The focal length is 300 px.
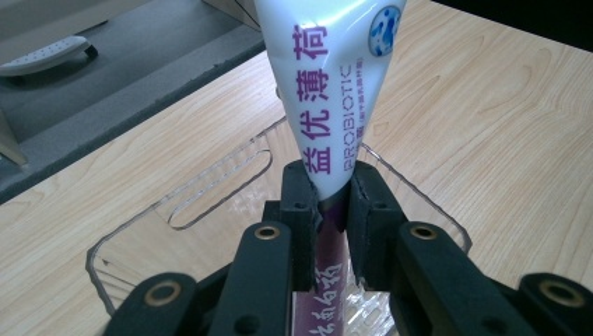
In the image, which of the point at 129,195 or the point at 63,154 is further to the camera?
the point at 63,154

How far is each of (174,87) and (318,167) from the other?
1.431 metres

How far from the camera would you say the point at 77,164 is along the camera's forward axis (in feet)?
0.945

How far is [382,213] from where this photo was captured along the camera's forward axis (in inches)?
2.97

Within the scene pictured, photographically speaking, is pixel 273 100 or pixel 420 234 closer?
pixel 420 234

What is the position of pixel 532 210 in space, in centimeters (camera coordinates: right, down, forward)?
(17.4, 3.1, 22.3)

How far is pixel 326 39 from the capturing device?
71 mm

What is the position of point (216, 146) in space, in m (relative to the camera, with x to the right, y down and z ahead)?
(-0.077, -0.021, 0.288)

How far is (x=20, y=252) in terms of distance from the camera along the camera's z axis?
0.782 ft

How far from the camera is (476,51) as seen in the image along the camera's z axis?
33.8cm

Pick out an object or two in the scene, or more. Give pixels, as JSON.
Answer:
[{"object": "clear plastic box", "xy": [210, 189]}]

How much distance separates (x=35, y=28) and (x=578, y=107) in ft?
4.455

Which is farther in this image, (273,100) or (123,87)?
(123,87)

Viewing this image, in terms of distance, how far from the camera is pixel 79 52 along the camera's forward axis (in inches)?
58.47

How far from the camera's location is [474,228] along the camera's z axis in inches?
8.60

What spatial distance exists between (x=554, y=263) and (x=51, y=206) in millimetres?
391

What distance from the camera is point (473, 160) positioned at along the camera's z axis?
0.253 metres

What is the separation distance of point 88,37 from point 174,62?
65.3cm
